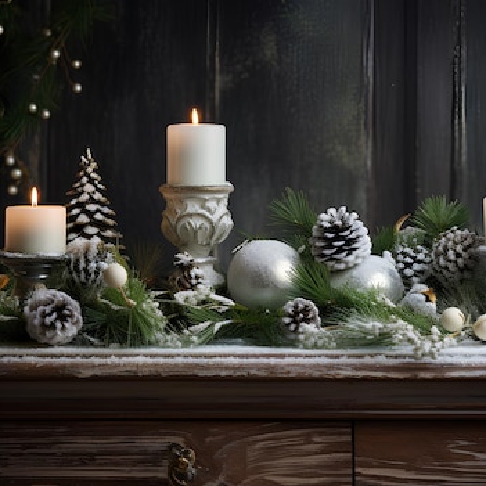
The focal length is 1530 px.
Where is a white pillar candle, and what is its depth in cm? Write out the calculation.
Position in the image: (195, 153)
Opposite edges: (195, 110), (195, 184)
Size in the image = 184 - 110 = 74 px
Physical size ~ 9.0 cm
Depth = focal length * physical size / size in the image = 1530 * 9.0 / 74 = 186.1 cm
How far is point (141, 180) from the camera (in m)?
2.17
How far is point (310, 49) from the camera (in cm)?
217.3
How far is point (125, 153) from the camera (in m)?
2.17
